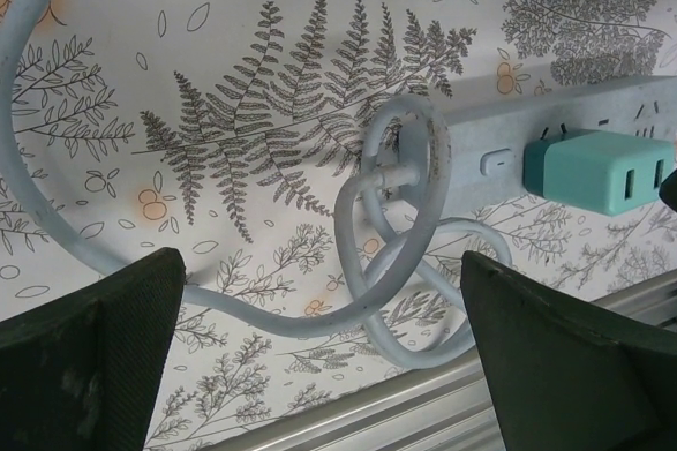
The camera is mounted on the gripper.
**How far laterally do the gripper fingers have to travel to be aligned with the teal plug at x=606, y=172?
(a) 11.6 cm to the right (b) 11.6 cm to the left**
a

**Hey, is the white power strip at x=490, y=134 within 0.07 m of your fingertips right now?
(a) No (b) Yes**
a

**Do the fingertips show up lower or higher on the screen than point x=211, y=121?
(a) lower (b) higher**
a

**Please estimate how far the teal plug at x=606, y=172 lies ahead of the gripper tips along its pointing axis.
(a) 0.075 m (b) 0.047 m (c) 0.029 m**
b

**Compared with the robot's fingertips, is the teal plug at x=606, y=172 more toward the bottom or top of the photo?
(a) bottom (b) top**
b

